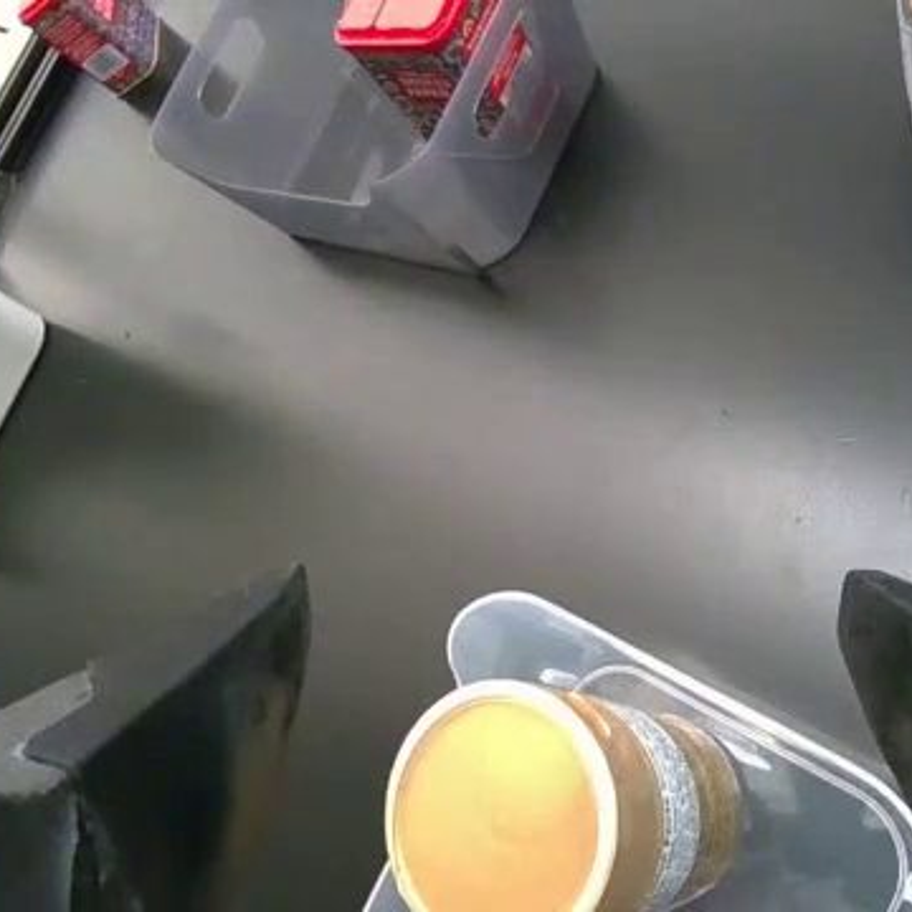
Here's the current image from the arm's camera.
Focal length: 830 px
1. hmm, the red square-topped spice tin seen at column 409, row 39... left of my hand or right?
left
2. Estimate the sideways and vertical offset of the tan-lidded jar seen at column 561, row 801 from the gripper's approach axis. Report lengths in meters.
0.002 metres to the right, 0.066 metres down
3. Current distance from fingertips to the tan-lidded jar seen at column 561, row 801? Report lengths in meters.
0.075 metres
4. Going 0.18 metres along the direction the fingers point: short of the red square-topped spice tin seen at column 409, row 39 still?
yes
